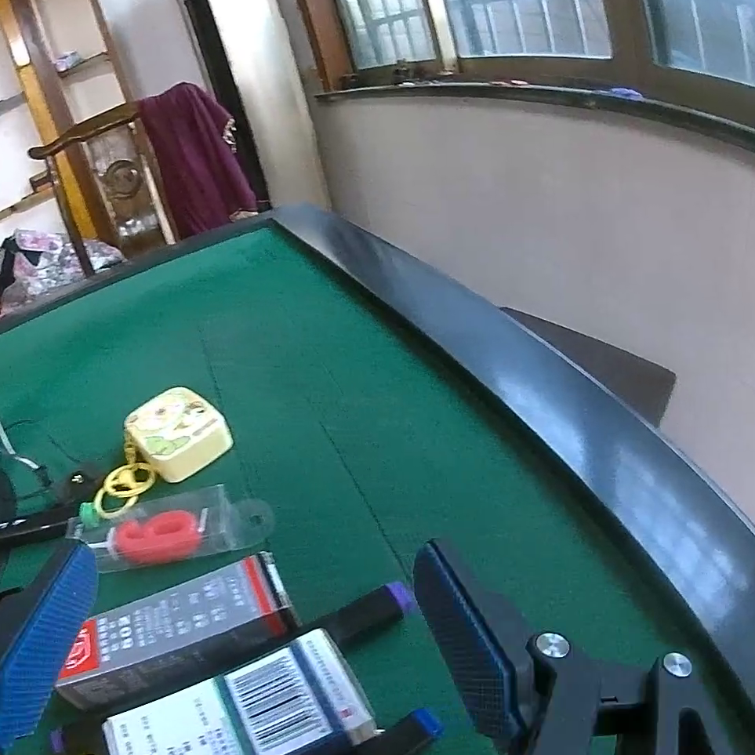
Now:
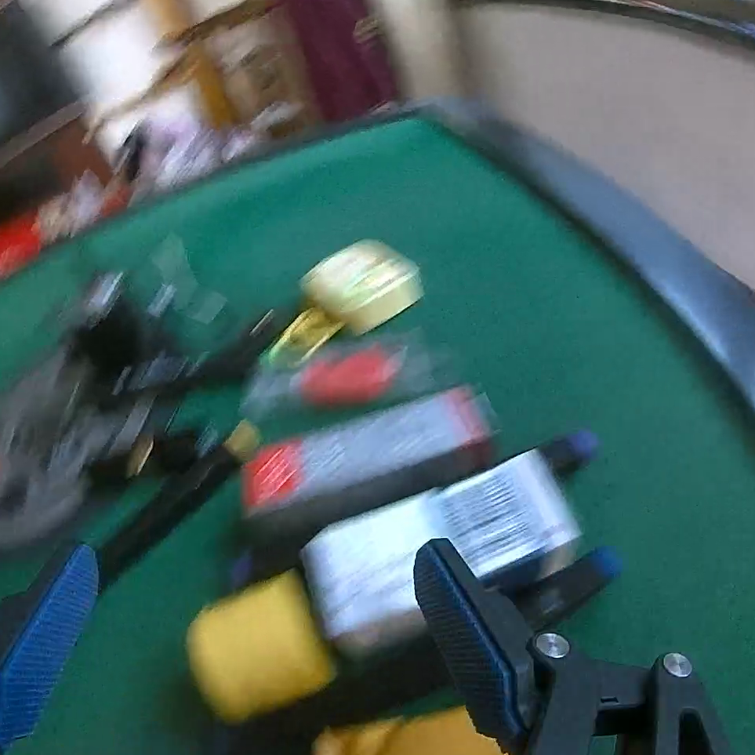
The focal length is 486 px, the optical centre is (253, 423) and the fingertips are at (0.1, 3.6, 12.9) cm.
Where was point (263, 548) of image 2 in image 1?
[70, 724]
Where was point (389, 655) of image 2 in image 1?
out of view
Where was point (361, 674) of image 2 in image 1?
out of view
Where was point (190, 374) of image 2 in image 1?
[15, 528]
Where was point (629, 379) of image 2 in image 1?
[461, 513]
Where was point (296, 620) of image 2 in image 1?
out of view
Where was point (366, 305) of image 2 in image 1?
[182, 453]
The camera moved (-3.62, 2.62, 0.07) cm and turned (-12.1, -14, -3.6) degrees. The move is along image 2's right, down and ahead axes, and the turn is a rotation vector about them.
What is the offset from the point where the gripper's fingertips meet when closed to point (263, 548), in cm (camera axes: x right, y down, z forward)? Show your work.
Match in image 1: (70, 724)
Lens distortion: too large to triangulate
Depth ≈ 18.5 cm
Right of the camera = (x − centre x) × depth ÷ focal length = (263 − 253) × 18.5 ÷ 486 = 0.4 cm
Down from the camera = (y − centre y) × depth ÷ focal length = (548 − 423) × 18.5 ÷ 486 = 4.8 cm
From the fingertips = (right, down, depth) − fingertips = (0.4, 4.8, 18.5) − (0.1, 3.6, 12.9) = (0.3, 1.2, 5.6) cm
Would closing now pinch that exact spot? no
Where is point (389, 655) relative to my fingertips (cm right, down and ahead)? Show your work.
Match in image 1: out of view, so can't triangulate
Depth ≈ 13.7 cm
Right of the camera ≈ 4.3 cm
Down from the camera ≈ 7.4 cm
From the fingertips = (right, down, depth) − fingertips = (4.3, 7.4, 13.7) − (0.1, 3.6, 12.9) = (4.2, 3.8, 0.8) cm
Would closing now pinch that exact spot? no
